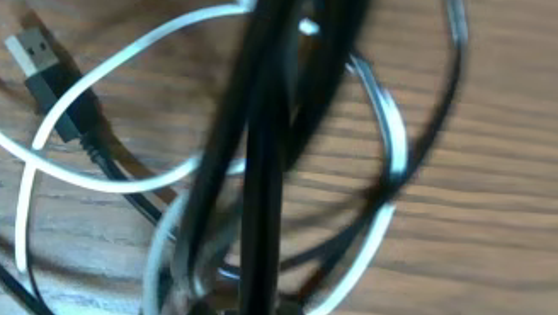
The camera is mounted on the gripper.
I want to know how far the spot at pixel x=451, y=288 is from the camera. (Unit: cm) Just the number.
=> 21.9
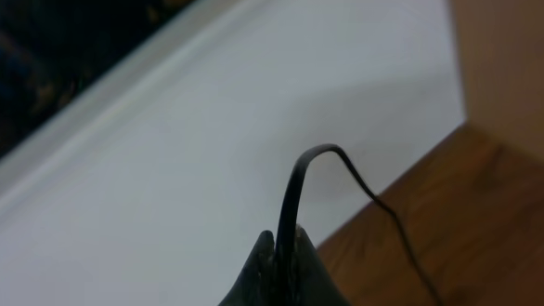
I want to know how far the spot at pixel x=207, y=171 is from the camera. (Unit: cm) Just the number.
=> 32.9
